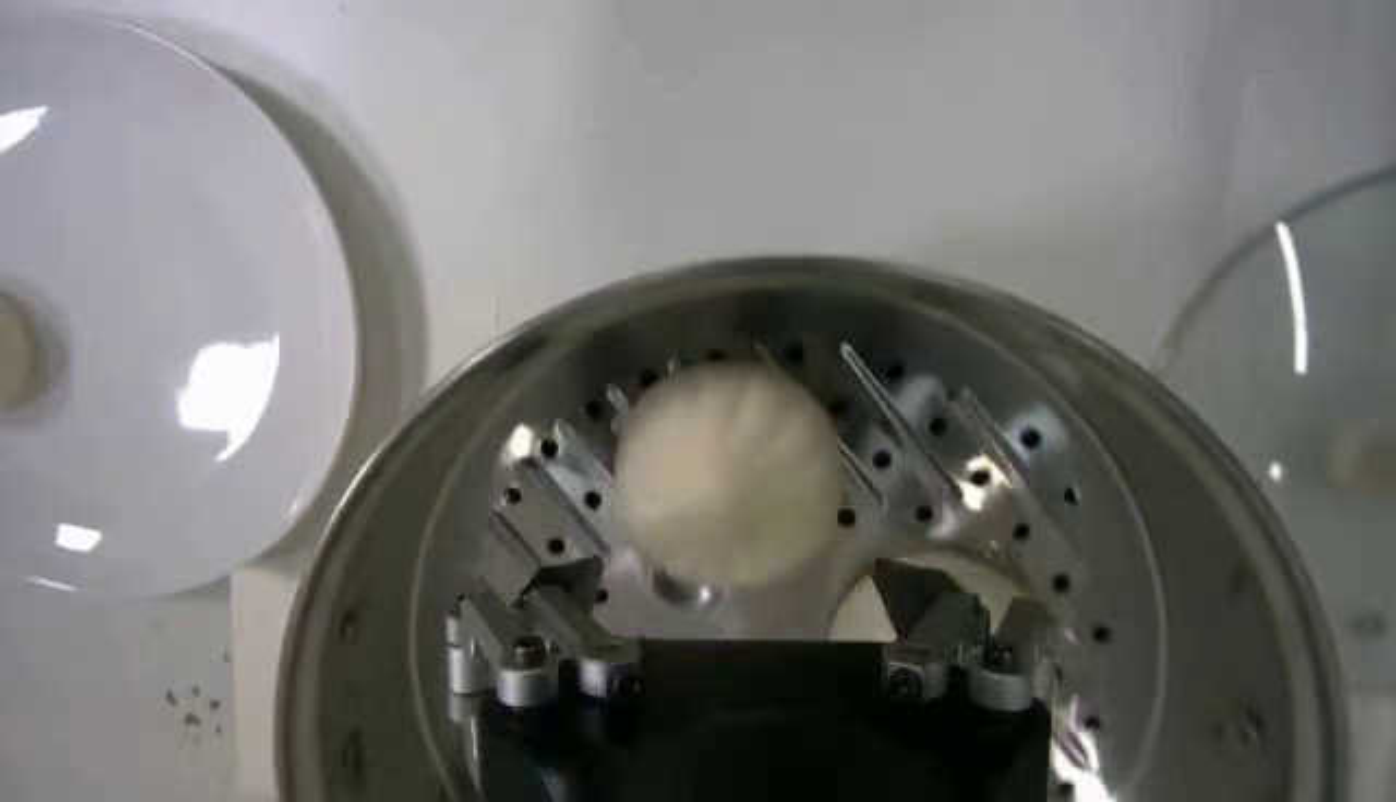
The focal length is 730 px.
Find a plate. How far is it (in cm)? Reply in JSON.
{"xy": [177, 277], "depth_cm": 41.0}
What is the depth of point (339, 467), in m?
0.419
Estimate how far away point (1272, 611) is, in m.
0.197
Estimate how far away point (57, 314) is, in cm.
41.8
